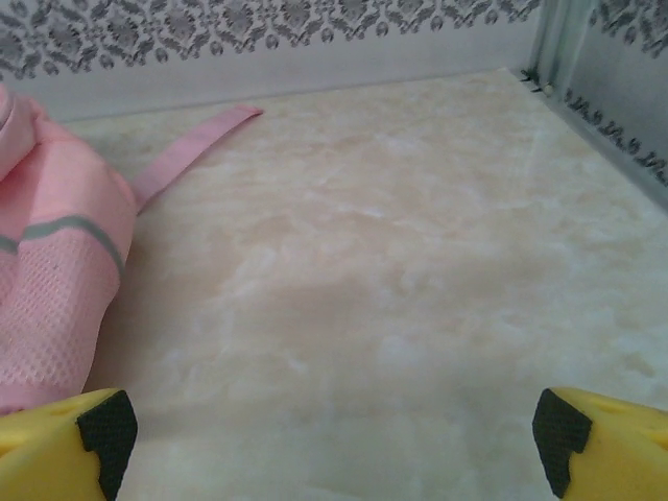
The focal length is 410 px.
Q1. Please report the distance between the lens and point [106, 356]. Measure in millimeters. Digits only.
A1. 213

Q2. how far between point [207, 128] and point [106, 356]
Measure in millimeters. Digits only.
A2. 226

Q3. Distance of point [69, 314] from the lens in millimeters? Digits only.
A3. 163

